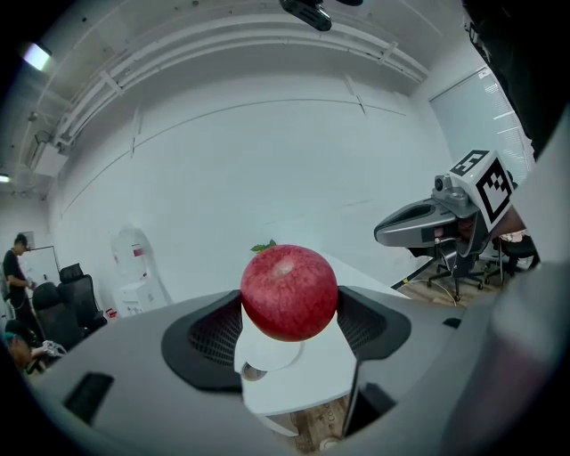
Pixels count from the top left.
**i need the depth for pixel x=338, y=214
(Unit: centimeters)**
approximately 107.9 cm

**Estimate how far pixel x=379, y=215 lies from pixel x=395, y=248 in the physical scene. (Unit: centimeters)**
approximately 42.9 cm

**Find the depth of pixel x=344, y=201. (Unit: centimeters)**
approximately 107.7 cm

